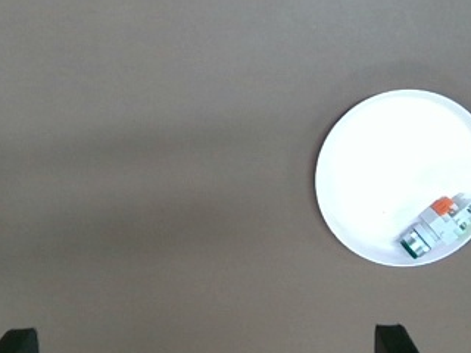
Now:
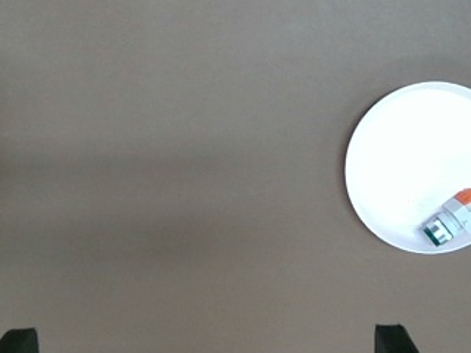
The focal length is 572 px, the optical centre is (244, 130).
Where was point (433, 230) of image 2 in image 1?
[410, 242]
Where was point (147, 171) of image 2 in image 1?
[114, 197]
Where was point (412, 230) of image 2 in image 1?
[389, 242]
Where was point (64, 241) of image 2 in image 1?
[33, 273]
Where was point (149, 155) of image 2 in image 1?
[114, 180]
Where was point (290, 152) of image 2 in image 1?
[259, 169]
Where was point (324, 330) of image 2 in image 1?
[305, 348]
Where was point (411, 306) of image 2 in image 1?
[393, 320]
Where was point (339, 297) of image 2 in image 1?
[318, 315]
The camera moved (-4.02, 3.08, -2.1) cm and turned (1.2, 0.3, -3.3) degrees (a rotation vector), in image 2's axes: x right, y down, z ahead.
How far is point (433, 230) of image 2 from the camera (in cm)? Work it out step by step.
Same point in image 1: (410, 242)
Lens distortion: small
Corrected for the turn = (410, 242) rotated by (-1.2, -0.3, 3.3) degrees = (400, 264)
Disparity in y = 264 - 230 = 34 px
Pixels from centre = 264 - 130 = 134 px
Depth = (focal length * move down - pixels from centre * move ahead) / disparity = (572 * 3.08 - 134 * (-2.1)) / 34 = (1761.76 - (-281.4)) / 34 = 2043.16 / 34 = 60.1 cm
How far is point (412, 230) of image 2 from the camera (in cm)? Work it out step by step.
Same point in image 1: (389, 242)
Lens distortion: small
Corrected for the turn = (389, 242) rotated by (-1.2, -0.3, 3.3) degrees = (379, 262)
Disparity in x = 379 - 412 = -33 px
Pixels from centre = 379 - 244 = 135 px
Depth = (focal length * move right - pixels from centre * move ahead) / disparity = (572 * (-4.02) - 135 * (-2.1)) / (-33) = (-2299.44 - (-283.5)) / (-33) = -2015.94 / (-33) = 61.1 cm
